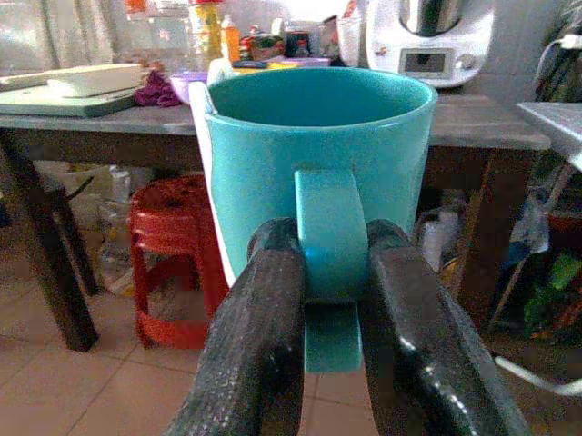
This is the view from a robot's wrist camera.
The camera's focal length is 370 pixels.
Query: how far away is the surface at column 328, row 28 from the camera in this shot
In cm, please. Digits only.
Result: 109.5
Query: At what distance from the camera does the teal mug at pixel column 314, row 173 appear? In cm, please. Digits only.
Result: 9.2
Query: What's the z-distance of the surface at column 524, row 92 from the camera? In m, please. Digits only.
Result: 1.070
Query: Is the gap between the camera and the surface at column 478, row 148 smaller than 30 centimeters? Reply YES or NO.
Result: NO
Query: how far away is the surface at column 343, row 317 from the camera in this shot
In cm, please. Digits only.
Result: 8.7
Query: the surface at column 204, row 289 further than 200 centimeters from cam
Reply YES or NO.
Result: NO
